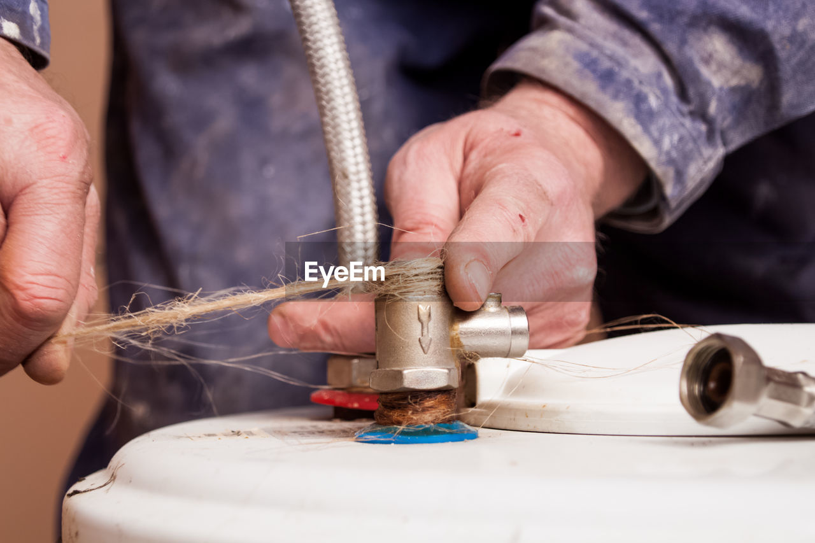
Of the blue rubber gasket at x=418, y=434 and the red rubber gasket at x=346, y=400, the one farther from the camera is the red rubber gasket.
